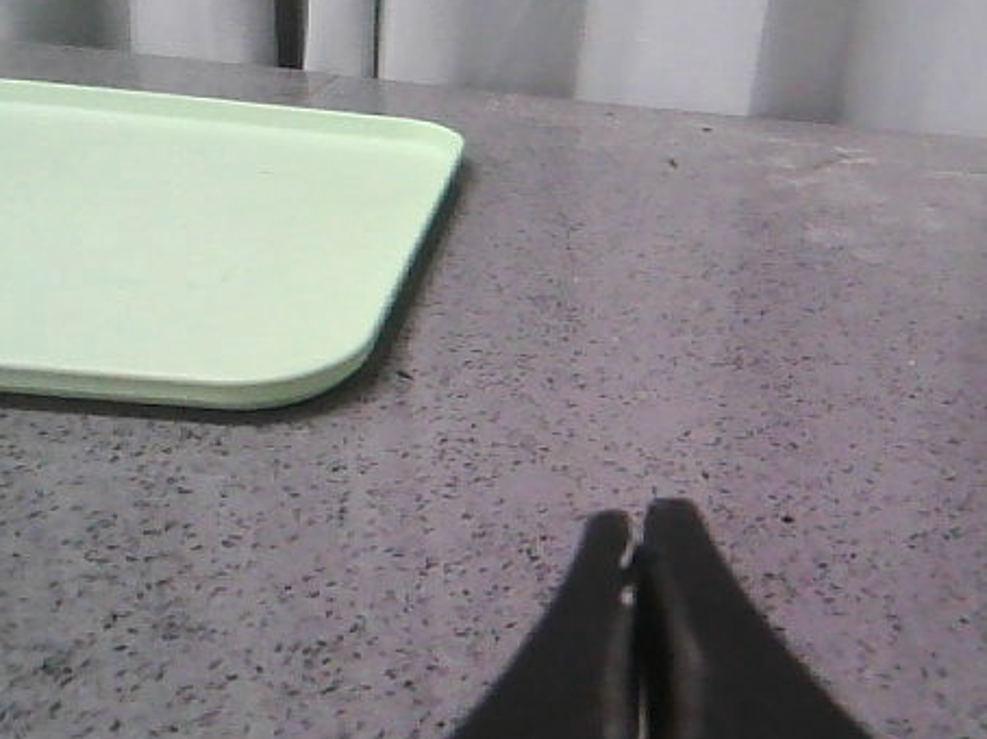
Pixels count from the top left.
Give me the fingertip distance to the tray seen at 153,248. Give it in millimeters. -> I'd put it at 328 mm.
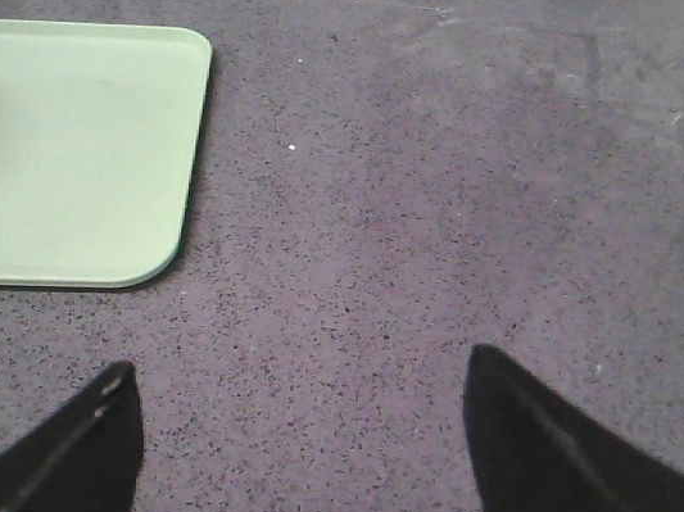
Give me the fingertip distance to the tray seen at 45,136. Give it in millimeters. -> I'd put it at 387 mm.
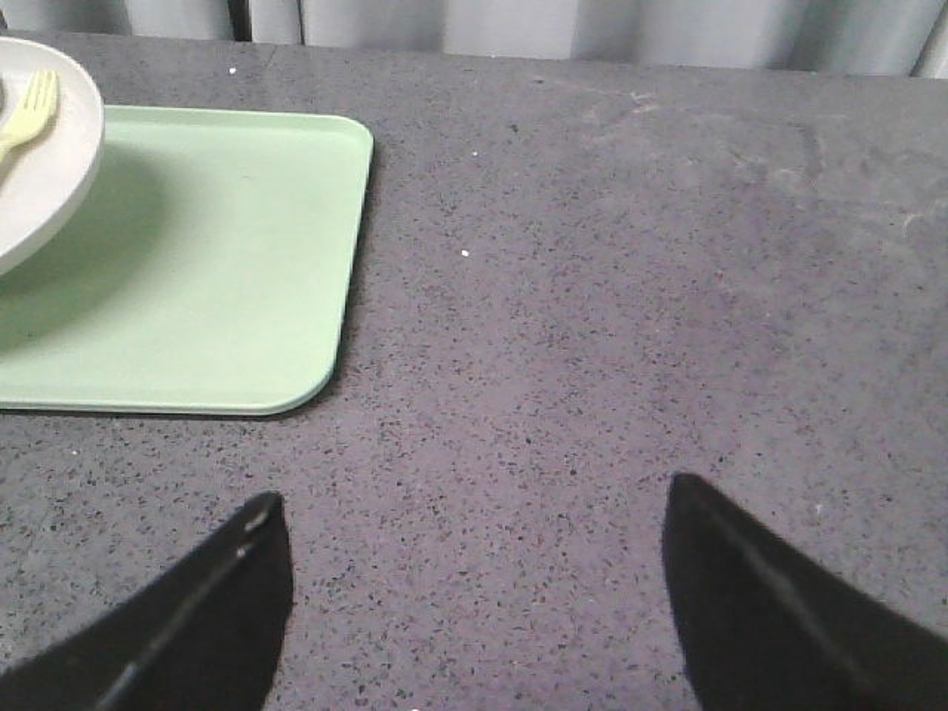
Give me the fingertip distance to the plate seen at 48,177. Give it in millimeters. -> I'd put it at 398 mm.
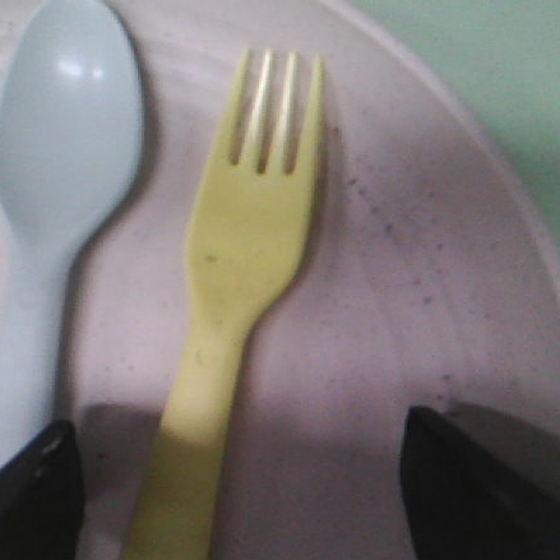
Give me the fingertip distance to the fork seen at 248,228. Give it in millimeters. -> I'd put it at 48 mm.
